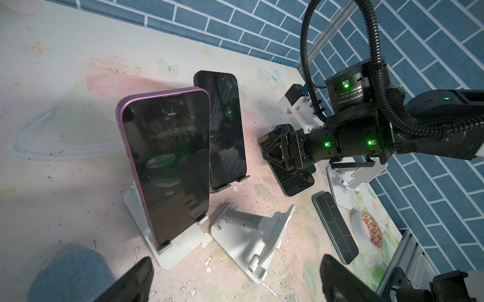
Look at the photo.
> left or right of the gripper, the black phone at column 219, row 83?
Left.
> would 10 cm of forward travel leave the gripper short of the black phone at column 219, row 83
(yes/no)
Yes.
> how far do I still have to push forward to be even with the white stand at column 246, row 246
Approximately 13.2 cm.
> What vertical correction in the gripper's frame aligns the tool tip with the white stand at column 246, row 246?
14.8 cm down.
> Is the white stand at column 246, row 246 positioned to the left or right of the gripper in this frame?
Right.
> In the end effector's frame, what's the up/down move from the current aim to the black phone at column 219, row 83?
7.7 cm up.
